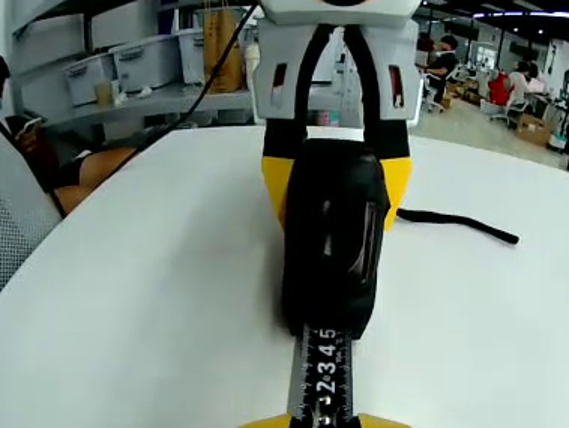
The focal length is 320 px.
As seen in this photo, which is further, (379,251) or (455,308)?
(455,308)

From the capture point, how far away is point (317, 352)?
0.133 m

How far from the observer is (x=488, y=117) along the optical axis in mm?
4058

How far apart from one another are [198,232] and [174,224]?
27mm

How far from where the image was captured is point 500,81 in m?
3.712

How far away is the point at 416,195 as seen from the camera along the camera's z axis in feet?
0.937

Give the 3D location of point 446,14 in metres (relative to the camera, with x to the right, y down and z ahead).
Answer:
(2.690, -3.802, 4.398)

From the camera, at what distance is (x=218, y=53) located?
893 millimetres

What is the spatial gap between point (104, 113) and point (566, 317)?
127.8 cm

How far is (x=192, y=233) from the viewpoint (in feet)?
0.789

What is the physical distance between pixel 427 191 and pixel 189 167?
10.16 inches

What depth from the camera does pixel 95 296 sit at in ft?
0.605

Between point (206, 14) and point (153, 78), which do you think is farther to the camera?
point (153, 78)

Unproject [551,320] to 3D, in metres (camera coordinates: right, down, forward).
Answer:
(0.177, 0.064, 0.147)

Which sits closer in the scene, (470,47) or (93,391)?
(93,391)

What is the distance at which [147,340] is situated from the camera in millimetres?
155

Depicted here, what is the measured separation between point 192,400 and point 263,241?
12.6 cm

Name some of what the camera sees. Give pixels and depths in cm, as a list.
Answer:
- short drawn-out blade (325, 374): 12.4 cm
